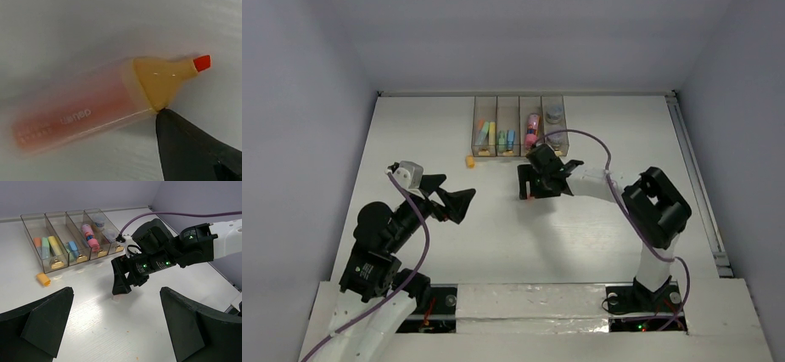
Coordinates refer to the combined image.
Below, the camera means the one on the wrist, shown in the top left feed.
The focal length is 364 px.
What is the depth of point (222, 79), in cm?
14.1
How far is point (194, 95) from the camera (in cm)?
14.6
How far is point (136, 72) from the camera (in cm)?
14.2
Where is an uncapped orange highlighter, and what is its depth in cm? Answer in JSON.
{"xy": [86, 108], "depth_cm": 15.2}
